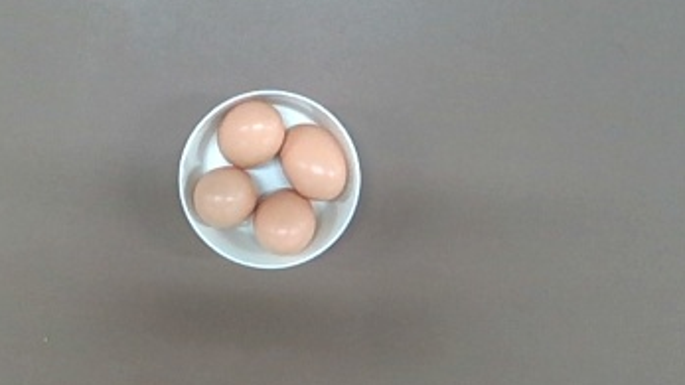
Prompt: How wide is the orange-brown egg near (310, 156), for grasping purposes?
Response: 4.1 cm

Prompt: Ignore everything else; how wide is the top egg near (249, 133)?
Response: 4.5 cm

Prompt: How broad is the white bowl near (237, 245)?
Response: 12.1 cm

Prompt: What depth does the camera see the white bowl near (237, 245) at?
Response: 52.3 cm

